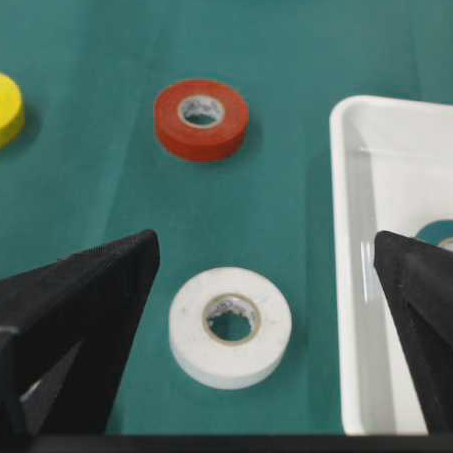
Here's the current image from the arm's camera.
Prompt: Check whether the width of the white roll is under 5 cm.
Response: no

